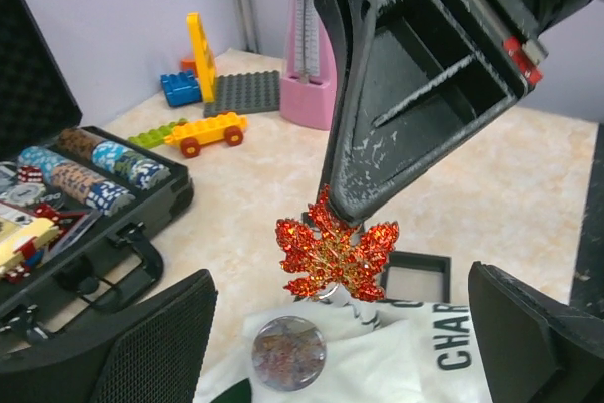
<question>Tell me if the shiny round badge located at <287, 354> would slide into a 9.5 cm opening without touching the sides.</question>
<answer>yes</answer>
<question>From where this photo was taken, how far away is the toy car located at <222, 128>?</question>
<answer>62.9 cm</answer>
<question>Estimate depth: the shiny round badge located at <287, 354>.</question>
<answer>25.7 cm</answer>
